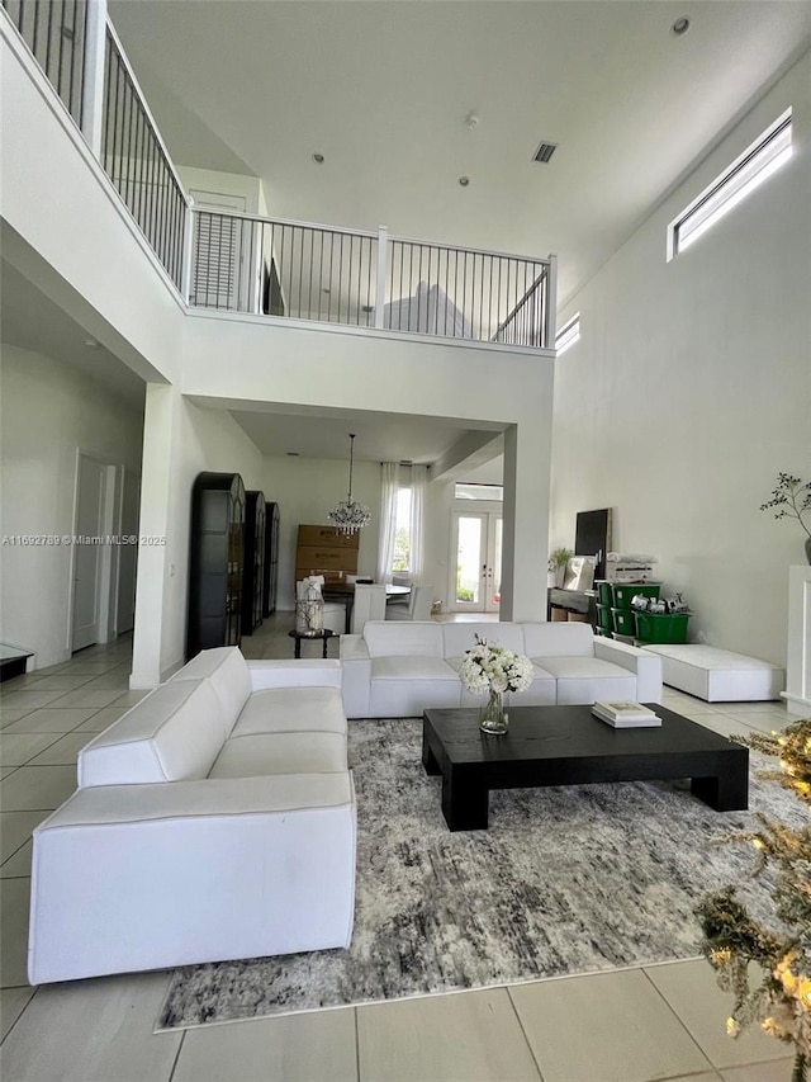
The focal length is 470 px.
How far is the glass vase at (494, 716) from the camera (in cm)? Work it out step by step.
Edge pixels: (500, 693), (489, 735)
True size ≈ 22.2 cm
Size in the image = √((500 − 489)² + (735 − 693)²) = 43 px
Depth = focal length × true size ÷ size in the image = 470 × 22.2 ÷ 43 = 242.7 cm
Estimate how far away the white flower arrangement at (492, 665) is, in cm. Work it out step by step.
Edge pixels: (459, 669), (533, 669)
True size ≈ 37.0 cm
Size in the image = 533 − 459 = 74 px
Depth = focal length × true size ÷ size in the image = 470 × 37.0 ÷ 74 = 235.0 cm
